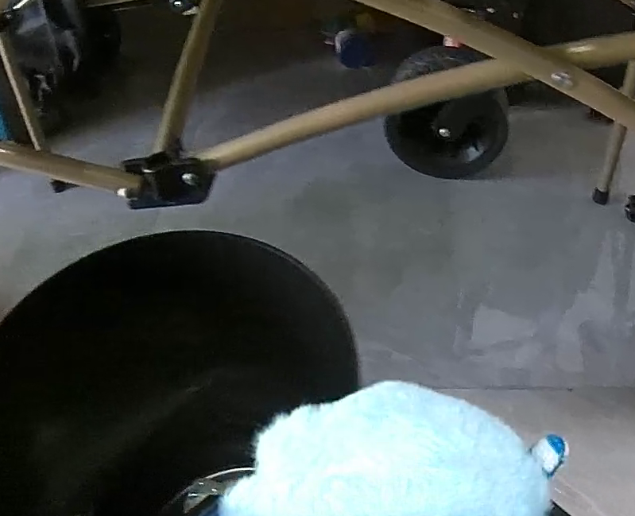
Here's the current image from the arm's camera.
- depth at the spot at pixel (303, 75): 1095 millimetres
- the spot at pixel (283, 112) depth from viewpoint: 995 millimetres
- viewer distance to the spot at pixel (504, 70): 258 millimetres
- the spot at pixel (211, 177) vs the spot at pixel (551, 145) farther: the spot at pixel (551, 145)
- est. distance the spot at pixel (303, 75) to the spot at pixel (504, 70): 883 millimetres
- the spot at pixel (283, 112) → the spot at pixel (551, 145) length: 444 millimetres
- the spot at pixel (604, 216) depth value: 756 millimetres
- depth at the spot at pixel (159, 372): 408 millimetres
